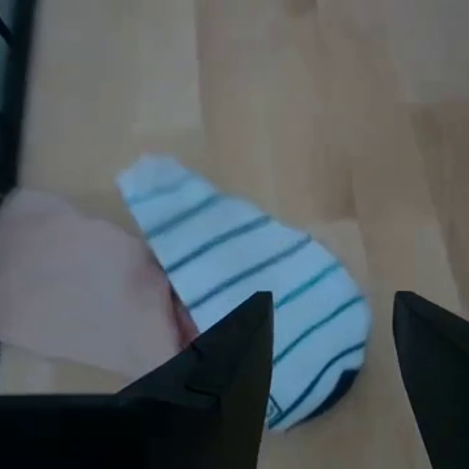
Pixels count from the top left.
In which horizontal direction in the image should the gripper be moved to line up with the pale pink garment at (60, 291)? left
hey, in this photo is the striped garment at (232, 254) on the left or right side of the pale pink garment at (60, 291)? right
